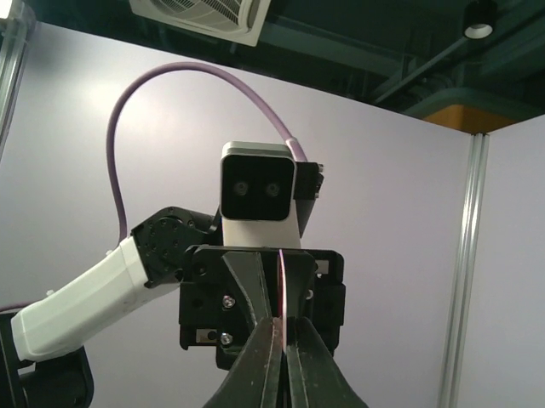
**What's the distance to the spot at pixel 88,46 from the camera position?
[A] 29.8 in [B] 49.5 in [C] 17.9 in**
A

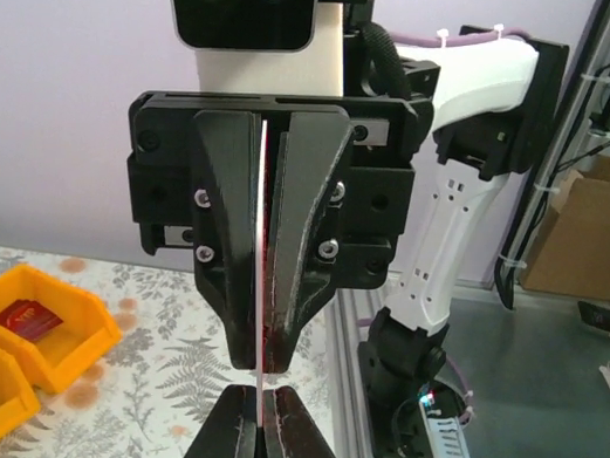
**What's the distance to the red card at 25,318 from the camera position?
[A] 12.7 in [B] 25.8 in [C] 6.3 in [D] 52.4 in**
B

